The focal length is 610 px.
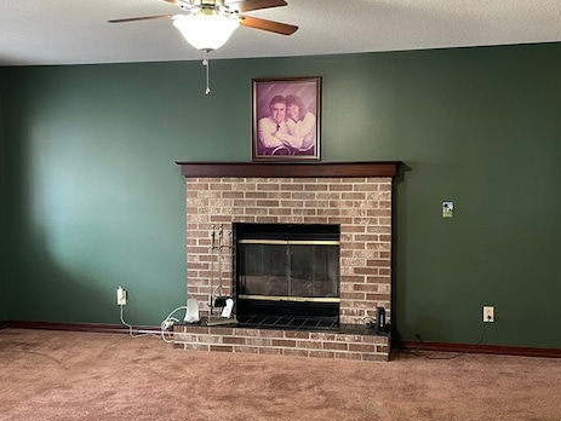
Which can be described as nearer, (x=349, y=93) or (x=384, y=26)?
(x=384, y=26)

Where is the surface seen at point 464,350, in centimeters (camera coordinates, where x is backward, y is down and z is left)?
(-483, 111, -146)

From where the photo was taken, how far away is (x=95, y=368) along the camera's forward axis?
14.5 ft

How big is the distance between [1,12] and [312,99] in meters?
2.38

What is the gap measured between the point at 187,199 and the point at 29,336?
185 centimetres

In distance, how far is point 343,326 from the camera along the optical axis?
15.9 ft

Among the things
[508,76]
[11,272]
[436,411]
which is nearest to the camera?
[436,411]

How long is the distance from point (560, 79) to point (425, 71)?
0.99m

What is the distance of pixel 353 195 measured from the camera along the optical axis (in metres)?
4.91

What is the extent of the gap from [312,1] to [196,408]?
2.47m

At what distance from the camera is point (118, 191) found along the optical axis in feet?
17.8

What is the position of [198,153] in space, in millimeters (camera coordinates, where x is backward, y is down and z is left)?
(-5278, -499, 714)

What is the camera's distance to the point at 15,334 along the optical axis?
5.40m

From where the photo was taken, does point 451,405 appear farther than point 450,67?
No

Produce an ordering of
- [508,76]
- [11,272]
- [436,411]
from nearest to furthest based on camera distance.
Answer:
[436,411] → [508,76] → [11,272]

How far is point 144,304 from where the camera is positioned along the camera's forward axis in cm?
541

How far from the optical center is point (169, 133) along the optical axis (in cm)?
532

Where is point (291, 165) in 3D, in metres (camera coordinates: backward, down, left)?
(-5.01, -0.37, -0.09)

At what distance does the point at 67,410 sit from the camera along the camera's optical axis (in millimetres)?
3591

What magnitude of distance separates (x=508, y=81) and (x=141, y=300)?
11.7 feet

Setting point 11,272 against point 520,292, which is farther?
point 11,272

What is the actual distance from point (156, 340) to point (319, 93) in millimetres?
2493

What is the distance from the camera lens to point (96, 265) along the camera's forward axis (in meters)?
5.49
